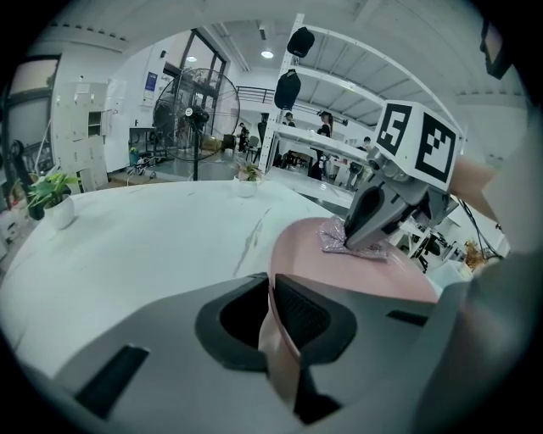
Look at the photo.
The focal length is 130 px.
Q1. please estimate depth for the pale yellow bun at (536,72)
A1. I can't tell, because I don't see any pale yellow bun.

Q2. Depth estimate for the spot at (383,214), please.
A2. 12.5 cm

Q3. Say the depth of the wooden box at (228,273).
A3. This image doesn't seem to have a wooden box in it.

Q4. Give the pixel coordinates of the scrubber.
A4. (334,241)

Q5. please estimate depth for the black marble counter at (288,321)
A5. I can't answer that: there isn't a black marble counter in the photo.

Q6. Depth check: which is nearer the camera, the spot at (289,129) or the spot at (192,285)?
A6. the spot at (192,285)

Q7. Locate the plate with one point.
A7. (356,272)

